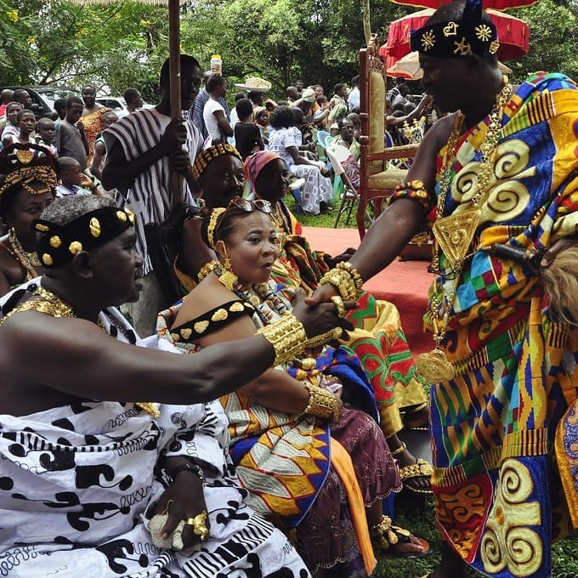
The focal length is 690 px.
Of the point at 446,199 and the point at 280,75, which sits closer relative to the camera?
the point at 446,199

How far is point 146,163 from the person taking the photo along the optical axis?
4320mm

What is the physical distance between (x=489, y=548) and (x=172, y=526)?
1139mm

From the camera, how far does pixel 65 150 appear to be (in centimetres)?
1051

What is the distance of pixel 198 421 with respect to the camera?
229 cm

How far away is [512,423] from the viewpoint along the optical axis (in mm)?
2311

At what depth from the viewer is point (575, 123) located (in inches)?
86.0

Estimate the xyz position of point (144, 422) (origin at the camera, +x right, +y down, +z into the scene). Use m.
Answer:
(-0.42, 0.39, 1.99)

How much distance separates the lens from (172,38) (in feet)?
12.7

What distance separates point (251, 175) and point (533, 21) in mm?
21236

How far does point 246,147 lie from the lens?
6.70 m

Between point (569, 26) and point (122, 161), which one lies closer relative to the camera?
point (122, 161)

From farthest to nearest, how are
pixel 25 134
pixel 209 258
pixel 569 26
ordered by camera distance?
pixel 569 26, pixel 25 134, pixel 209 258

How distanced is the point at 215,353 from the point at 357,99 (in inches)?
592

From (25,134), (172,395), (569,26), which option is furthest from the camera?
(569,26)

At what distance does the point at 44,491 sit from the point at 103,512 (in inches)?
6.9

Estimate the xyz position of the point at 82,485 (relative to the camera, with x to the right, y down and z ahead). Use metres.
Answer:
(-0.55, 0.52, 1.82)

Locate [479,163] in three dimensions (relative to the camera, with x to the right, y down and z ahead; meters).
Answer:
(0.65, -0.43, 2.36)

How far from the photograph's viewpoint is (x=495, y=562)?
2.35 m

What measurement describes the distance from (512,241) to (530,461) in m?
0.72

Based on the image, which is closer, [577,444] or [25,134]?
[577,444]

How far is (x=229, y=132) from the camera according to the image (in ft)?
30.4

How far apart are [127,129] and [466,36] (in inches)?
105
